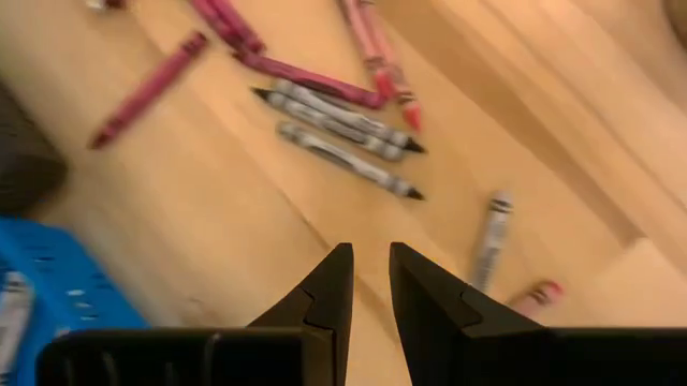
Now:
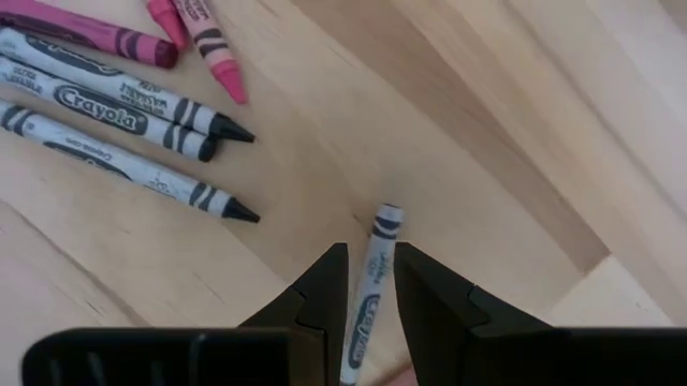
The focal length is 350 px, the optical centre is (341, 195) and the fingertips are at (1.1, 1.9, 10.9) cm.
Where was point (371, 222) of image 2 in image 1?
[489, 203]
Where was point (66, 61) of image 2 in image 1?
[329, 104]
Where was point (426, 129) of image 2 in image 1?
[523, 150]
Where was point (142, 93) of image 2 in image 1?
[369, 123]
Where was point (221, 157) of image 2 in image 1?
[406, 160]
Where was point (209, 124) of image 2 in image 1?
[404, 141]
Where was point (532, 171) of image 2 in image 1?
[588, 179]
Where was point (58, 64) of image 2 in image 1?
[325, 106]
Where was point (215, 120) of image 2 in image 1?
[406, 139]
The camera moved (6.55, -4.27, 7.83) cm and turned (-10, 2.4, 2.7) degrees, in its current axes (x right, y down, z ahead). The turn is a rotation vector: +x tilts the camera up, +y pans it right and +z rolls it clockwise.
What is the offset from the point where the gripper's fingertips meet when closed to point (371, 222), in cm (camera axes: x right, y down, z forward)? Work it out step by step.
Same point in image 1: (489, 203)
Lens distortion: small
Without the rotation = (489, 203) rotated by (10, -2.4, -2.7) degrees = (473, 135)
Disparity in x = 473 - 371 = 102 px
Pixels from centre = 473 - 341 = 132 px
Depth = (focal length * move right - pixels from centre * move ahead) / disparity = (350 * 6.55 - 132 * 7.83) / 102 = (2292.5 - 1033.56) / 102 = 1258.94 / 102 = 12.3 cm
Right of the camera = (x - centre x) * depth / focal length = (371 - 341) * 12.3 / 350 = 1.1 cm
Down from the camera = (y - centre y) * depth / focal length = (222 - 195) * 12.3 / 350 = 0.9 cm
From the fingertips = (right, down, depth) - fingertips = (1.1, 0.9, 12.3) - (1.1, 1.9, 10.9) = (0.0, -1.0, 1.4) cm
If I closed now, would that point be between the fingertips? no
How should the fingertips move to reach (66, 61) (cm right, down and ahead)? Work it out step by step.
Same point in image 1: (329, 104)
Lens distortion: small
Without the rotation = (329, 104) rotated by (10, -2.4, -2.7) degrees = (307, 36)
Disparity in x = 307 - 66 = 241 px
Pixels from centre = 307 - 341 = -34 px
Depth = (focal length * move right - pixels from centre * move ahead) / disparity = (350 * 6.55 - (-34) * 7.83) / 241 = (2292.5 - (-266.22)) / 241 = 2558.72 / 241 = 10.6 cm
Right of the camera = (x - centre x) * depth / focal length = (66 - 341) * 10.6 / 350 = -8.3 cm
Down from the camera = (y - centre y) * depth / focal length = (61 - 195) * 10.6 / 350 = -4.1 cm
From the fingertips = (right, down, depth) - fingertips = (-8.3, -4.1, 10.6) - (1.1, 1.9, 10.9) = (-9.4, -6.0, -0.3) cm
If I closed now, would that point be between the fingertips? no
